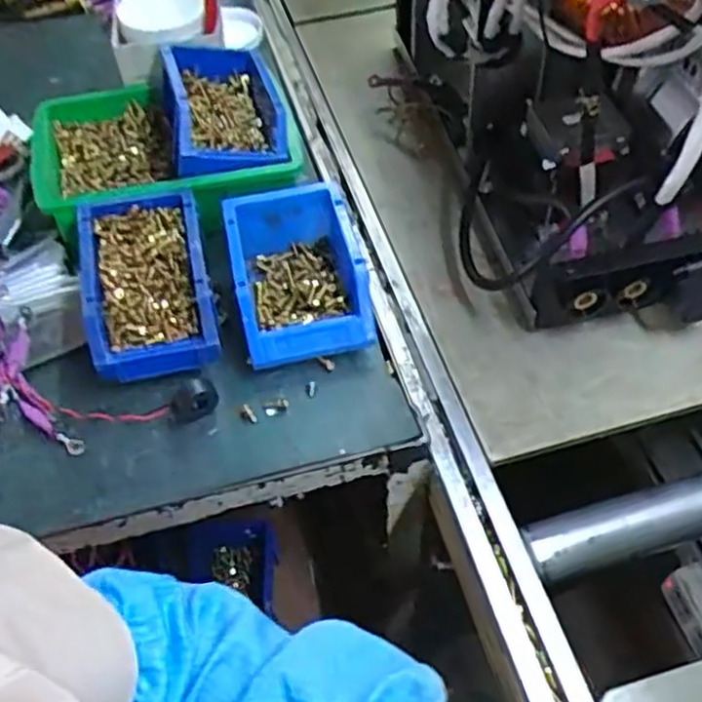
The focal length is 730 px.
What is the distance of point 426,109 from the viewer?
828 millimetres

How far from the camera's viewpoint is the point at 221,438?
593 mm

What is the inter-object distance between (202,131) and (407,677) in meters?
0.540

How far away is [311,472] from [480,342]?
203 millimetres

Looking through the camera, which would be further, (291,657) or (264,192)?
(264,192)

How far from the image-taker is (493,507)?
1.878ft

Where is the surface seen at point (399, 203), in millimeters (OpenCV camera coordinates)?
(51, -157, 778)

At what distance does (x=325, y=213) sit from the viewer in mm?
678

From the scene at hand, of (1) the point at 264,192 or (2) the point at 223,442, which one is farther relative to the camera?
(1) the point at 264,192

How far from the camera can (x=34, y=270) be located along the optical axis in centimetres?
68.0

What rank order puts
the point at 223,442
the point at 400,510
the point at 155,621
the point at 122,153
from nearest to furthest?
the point at 155,621 < the point at 223,442 < the point at 400,510 < the point at 122,153

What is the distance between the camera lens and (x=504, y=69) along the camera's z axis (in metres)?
0.705

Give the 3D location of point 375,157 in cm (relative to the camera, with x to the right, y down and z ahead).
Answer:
(2.9, -22.4, 84.6)

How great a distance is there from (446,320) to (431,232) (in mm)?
102

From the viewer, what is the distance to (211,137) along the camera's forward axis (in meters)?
0.708

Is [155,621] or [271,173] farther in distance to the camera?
[271,173]

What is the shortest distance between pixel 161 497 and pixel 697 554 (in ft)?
1.918

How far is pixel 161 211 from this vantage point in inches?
26.00

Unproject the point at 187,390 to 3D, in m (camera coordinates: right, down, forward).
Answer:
(-0.132, 0.032, 0.589)

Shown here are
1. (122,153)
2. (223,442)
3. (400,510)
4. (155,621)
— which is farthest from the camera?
(122,153)

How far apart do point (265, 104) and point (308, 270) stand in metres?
0.221

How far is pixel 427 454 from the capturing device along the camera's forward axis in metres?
0.592

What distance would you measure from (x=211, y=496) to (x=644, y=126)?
0.498m
